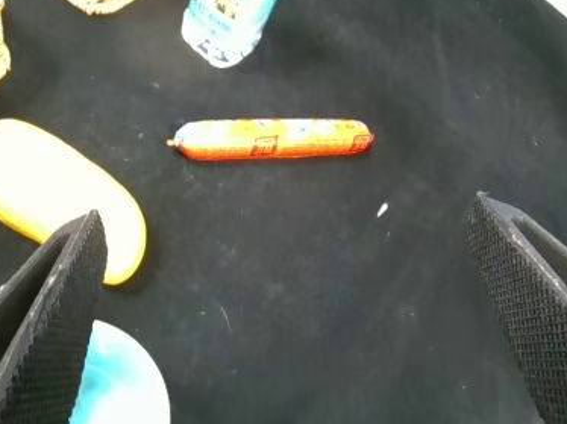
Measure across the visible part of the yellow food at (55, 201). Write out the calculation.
Real span ≈ 5.6 cm
Edge pixels: (33, 239), (83, 156)
Span in pixels = √((83 − 33)² + (239 − 156)²) = 97 px
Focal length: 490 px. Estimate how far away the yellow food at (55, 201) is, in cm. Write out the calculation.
Depth = focal length × real span / span in pixels = 490 × 5.6 / 97 = 28.3 cm
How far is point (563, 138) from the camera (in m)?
0.53
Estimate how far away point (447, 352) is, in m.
0.37
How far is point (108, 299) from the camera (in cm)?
29.8
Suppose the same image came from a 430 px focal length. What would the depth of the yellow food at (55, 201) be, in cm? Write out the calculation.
Depth = focal length × real span / span in pixels = 430 × 5.6 / 97 = 24.8 cm
